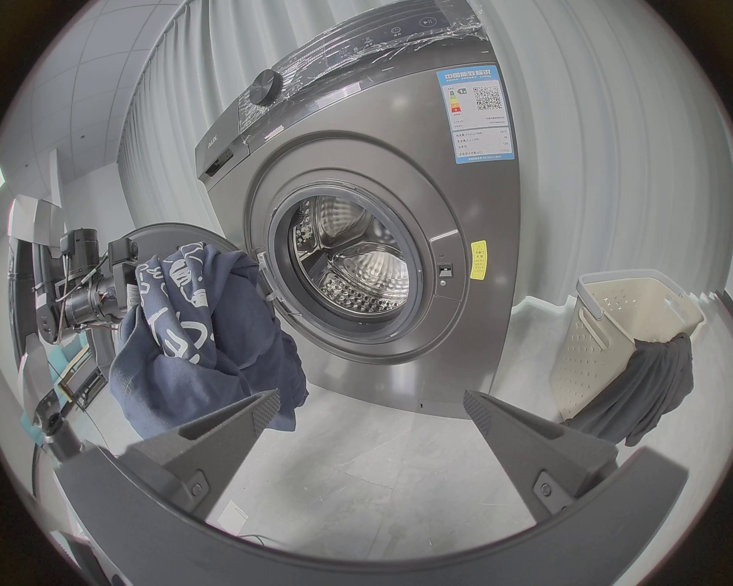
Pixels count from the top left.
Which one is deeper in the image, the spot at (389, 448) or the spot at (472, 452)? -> the spot at (389, 448)
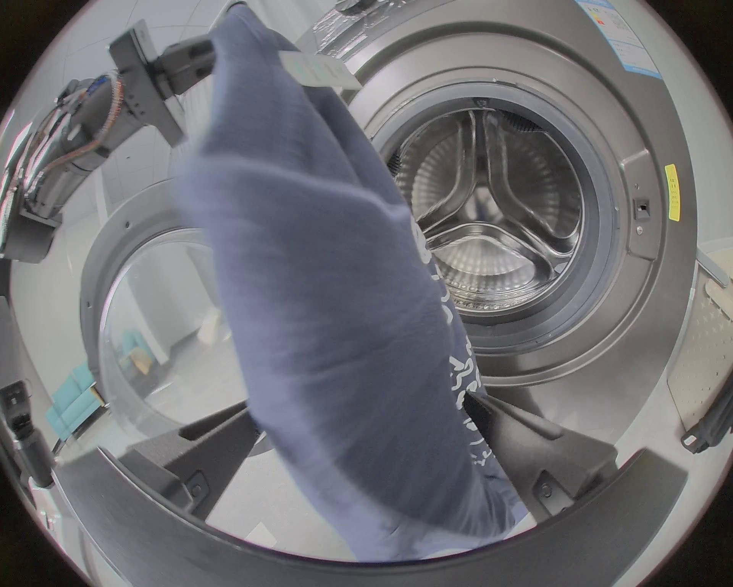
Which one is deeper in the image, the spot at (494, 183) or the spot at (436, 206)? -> the spot at (436, 206)
